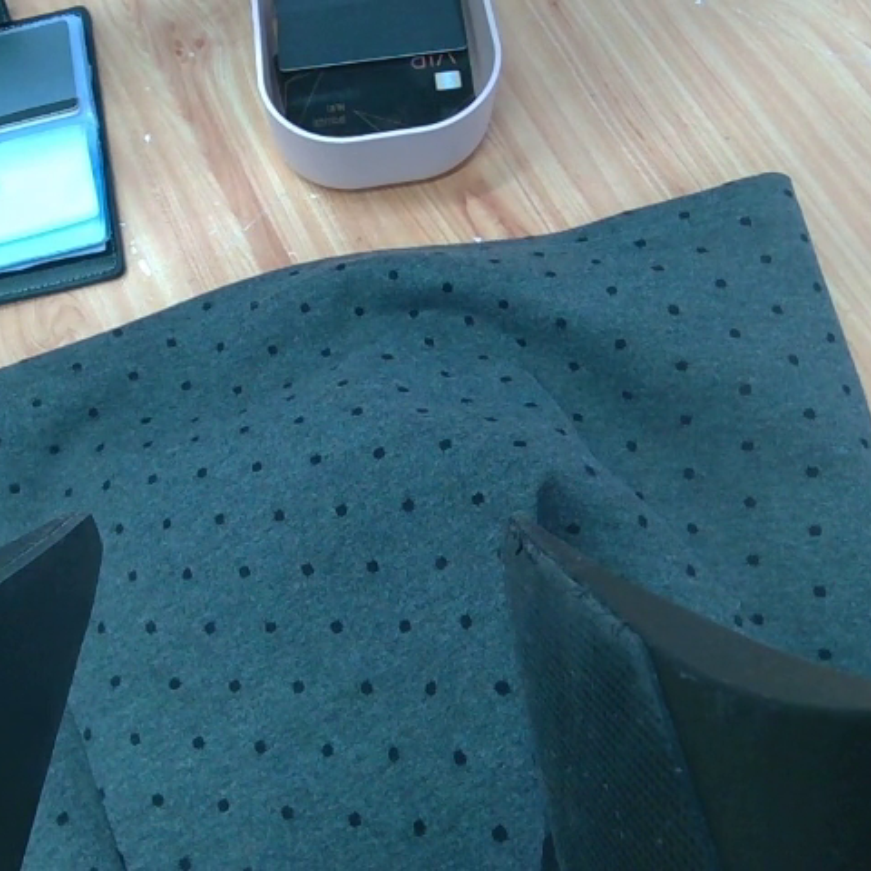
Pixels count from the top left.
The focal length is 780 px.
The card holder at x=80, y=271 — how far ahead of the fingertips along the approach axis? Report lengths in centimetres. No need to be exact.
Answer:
20 centimetres.
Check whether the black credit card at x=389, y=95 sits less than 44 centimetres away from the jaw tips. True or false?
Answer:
True.
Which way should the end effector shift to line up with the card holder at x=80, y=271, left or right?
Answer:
Left.
